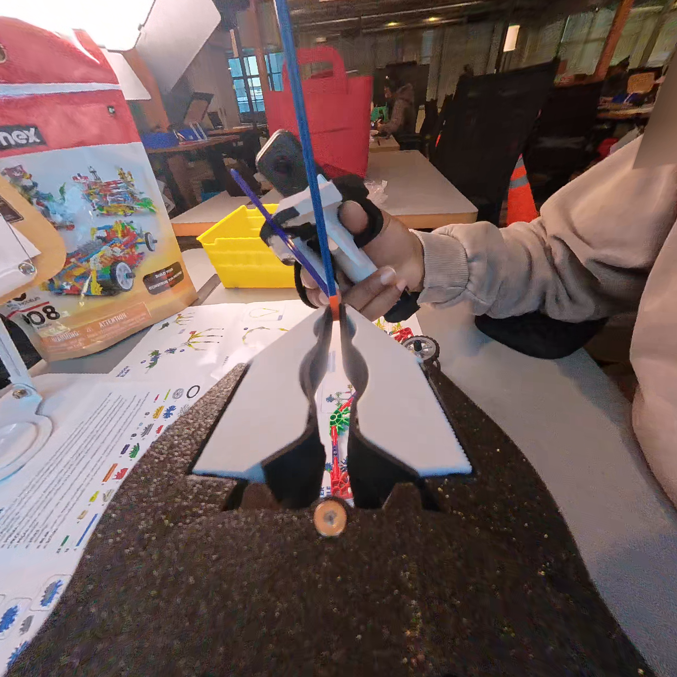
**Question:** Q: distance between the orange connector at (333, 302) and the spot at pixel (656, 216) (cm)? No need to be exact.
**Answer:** The distance separating the orange connector at (333, 302) and the spot at pixel (656, 216) is roughly 33 centimeters.

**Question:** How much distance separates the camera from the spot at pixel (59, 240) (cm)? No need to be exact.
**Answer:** From where the picture was taken, the spot at pixel (59, 240) is about 32 centimeters away.

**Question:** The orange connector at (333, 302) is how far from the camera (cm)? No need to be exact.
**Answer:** Looking through the camera, the orange connector at (333, 302) is about 14 centimeters away.

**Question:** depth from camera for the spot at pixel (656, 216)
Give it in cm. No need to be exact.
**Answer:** The range from the camera to the spot at pixel (656, 216) is 26 centimeters.

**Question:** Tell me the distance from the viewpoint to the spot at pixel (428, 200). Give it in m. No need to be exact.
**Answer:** Along the camera's viewing axis, the spot at pixel (428, 200) is 0.73 meters out.

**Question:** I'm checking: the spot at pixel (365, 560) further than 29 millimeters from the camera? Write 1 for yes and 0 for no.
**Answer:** 1

